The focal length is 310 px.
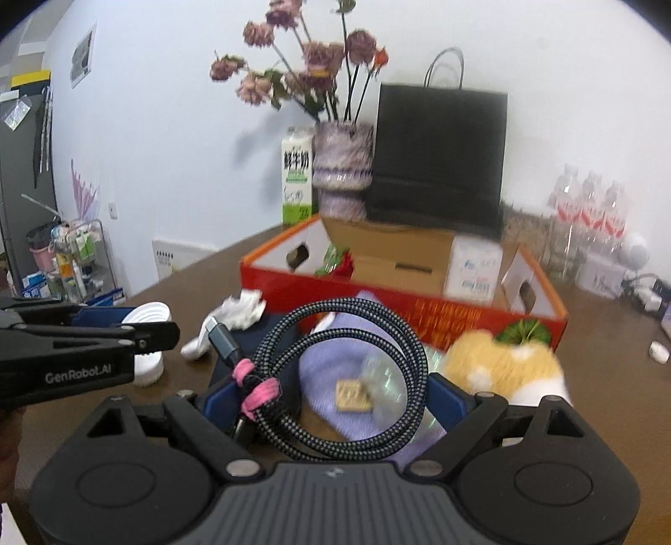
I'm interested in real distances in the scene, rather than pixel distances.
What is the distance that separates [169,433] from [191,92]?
1124mm

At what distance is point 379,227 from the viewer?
48.0cm

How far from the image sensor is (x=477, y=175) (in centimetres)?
50.0

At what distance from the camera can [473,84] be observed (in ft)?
1.640

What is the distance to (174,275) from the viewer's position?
467mm

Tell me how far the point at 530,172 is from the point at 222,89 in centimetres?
88.1

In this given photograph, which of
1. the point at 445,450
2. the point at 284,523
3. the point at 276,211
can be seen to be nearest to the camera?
the point at 284,523

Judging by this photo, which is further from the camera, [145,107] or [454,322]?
[145,107]

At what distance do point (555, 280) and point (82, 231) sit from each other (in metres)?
1.919

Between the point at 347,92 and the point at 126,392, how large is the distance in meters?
0.681

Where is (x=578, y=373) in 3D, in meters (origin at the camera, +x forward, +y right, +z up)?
(0.264, 0.269, -0.079)

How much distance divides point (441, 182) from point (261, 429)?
0.555 m

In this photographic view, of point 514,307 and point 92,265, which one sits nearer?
point 514,307

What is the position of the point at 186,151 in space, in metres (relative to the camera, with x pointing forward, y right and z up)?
(0.907, -0.524, 0.527)

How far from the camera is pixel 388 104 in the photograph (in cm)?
51.8

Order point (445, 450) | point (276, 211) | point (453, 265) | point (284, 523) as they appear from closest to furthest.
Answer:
point (284, 523) < point (445, 450) < point (453, 265) < point (276, 211)

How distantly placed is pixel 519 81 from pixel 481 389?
0.648 metres

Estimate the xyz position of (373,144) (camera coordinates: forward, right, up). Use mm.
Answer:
(611, 81, 340)

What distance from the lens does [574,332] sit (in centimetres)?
33.6

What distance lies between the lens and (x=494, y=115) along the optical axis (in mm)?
431

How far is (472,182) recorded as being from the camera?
51.0 centimetres

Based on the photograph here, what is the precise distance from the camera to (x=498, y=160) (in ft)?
1.522

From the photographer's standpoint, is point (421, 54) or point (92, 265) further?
point (92, 265)
